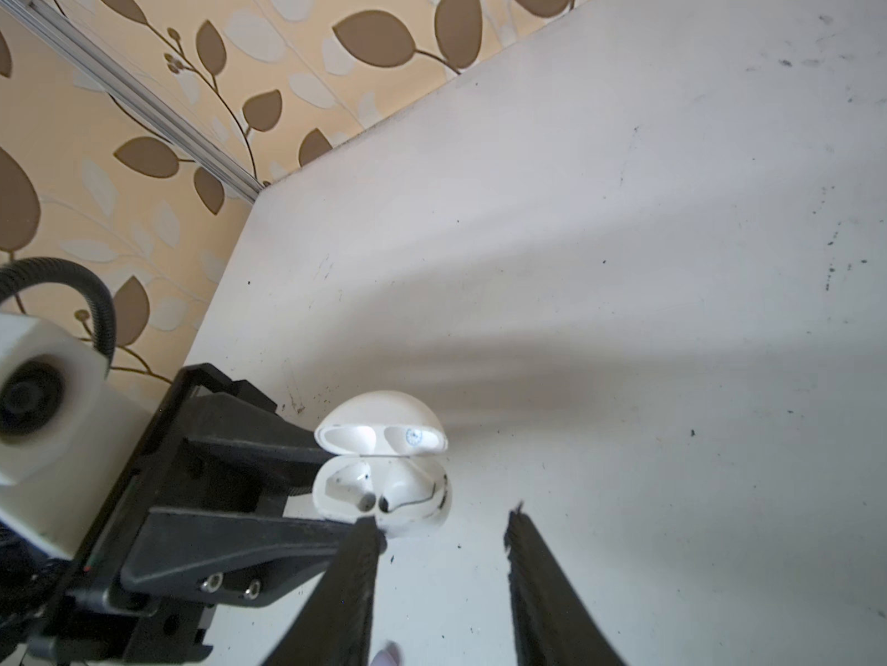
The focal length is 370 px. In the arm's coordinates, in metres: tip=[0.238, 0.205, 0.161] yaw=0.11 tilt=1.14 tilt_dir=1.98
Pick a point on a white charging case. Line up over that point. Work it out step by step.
White charging case: at (385, 479)
Going straight down, the gripper lands at: (588, 562)
Gap right in the image ≈ -0.029 m
Gap up in the image ≈ 0.019 m
Image right, in the arm's axes = (cos(yaw), sin(yaw)) = (cos(0.11), sin(0.11)) = (0.994, 0.110)
Image up, in the arm's axes = (-sin(yaw), cos(yaw)) = (-0.110, 0.994)
Move = gap right * image right + gap up * image up = -0.029 * (0.994, 0.110) + 0.019 * (-0.110, 0.994) = (-0.031, 0.016) m
Target = tip + move = (0.238, 0.205) + (-0.031, 0.016) = (0.207, 0.221) m
Distance to move = sqrt((-0.031)^2 + 0.016^2) = 0.035 m
Lined up already (within 0.02 m)? 0.035 >= 0.02, so no
